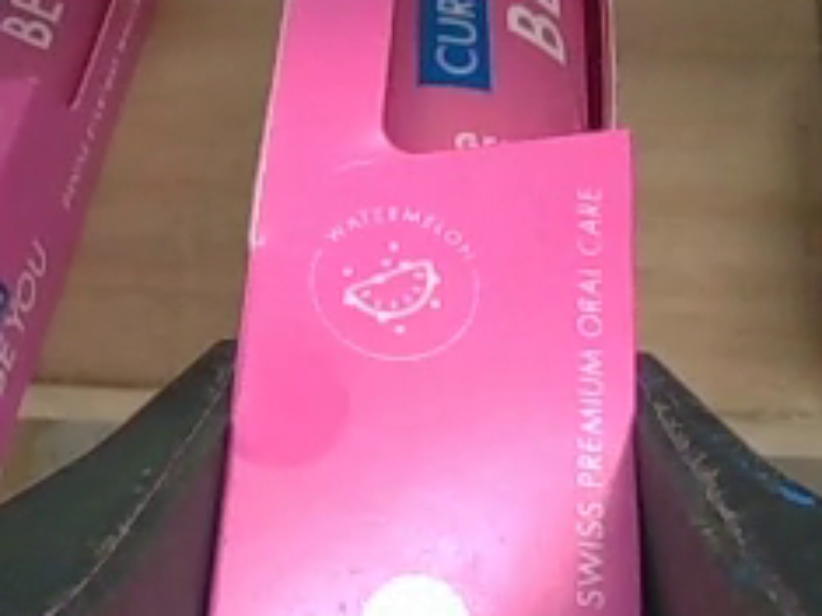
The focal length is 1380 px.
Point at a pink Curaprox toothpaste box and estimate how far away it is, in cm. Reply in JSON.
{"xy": [424, 575], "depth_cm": 11.3}
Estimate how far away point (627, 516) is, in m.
0.118
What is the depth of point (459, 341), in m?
0.124
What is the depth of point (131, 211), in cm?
26.3
